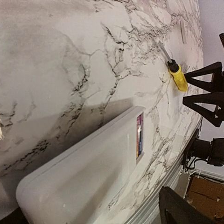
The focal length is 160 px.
Getting the TCP in line with the screwdriver @ column 178, row 77 takes 12 centimeters right and 5 centimeters up.
For the batteries @ column 139, row 134 versus the white box @ column 91, row 173, the item nearer the tool tip is the white box.
Along the gripper's pointing direction, the screwdriver @ column 178, row 77 lies ahead of the fingertips by 17 centimeters.
